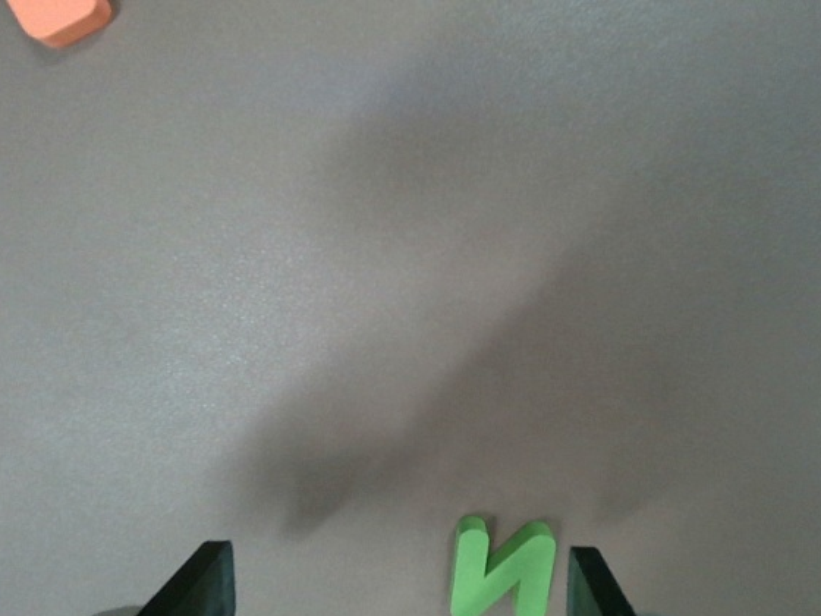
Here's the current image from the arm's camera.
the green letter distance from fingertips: 4 centimetres.
